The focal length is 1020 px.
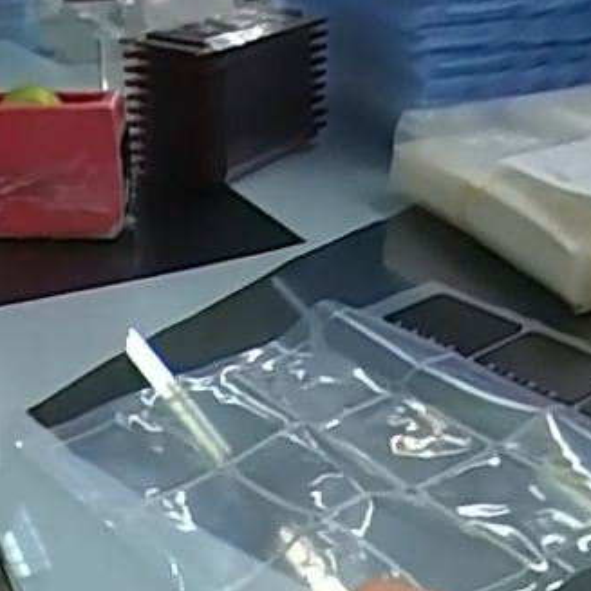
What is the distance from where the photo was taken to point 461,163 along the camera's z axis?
0.646 metres

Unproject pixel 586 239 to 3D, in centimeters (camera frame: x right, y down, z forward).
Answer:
(14.7, -2.7, 55.4)

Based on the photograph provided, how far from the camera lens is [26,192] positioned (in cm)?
62.1

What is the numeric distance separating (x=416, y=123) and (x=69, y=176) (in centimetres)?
22.9

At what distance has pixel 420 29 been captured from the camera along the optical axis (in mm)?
719

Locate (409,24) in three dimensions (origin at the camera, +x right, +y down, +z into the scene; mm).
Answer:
(72, -176, 715)

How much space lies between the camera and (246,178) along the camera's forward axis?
29.22 inches

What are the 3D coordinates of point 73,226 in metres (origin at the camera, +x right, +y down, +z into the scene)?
(-0.138, -0.043, 0.633)

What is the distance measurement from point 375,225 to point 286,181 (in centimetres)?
11.2

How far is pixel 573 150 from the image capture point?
0.628 m

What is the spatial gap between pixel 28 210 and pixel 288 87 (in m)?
0.253

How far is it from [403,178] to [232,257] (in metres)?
0.148

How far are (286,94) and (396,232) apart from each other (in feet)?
0.506

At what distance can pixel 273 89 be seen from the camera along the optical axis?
0.795 m

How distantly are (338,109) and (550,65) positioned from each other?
0.152 m

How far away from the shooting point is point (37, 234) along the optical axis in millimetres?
634

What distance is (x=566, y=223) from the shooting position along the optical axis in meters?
0.567

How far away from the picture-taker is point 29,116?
0.612 m
